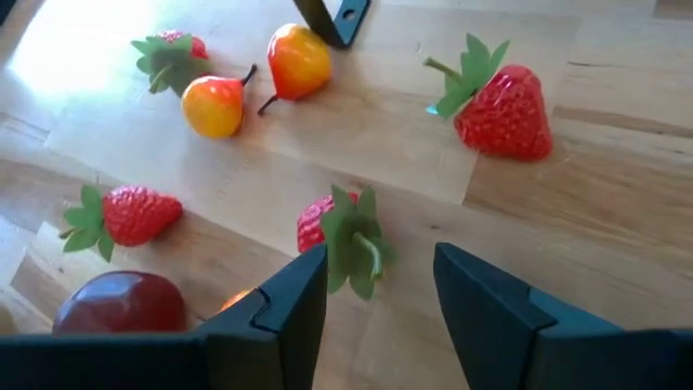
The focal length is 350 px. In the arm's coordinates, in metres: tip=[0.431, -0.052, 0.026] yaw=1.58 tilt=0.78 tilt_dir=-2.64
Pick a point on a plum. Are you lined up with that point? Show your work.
Plum: pixel (120, 301)
Where the gripper would land if it went straight down: (415, 265)
Gap right in the picture ~ -0.107 m
Gap up in the picture ~ -0.014 m
Picture right, in the arm's axes = (cos(yaw), sin(yaw)) = (cos(1.58), sin(1.58)) = (-0.009, 1.000)
Picture up, in the arm's axes = (-sin(yaw), cos(yaw)) = (-1.000, -0.009)
Move = gap right * picture right + gap up * picture up = -0.107 * (-0.009, 1.000) + (-0.014) * (-1.000, -0.009) = (0.015, -0.107) m
Goal = tip + move = (0.431, -0.052) + (0.015, -0.107) = (0.446, -0.159) m
Distance to move = sqrt(0.015**2 + (-0.107)**2) = 0.108 m
Lined up (within 0.02 m)? 0.108 >= 0.02, so no
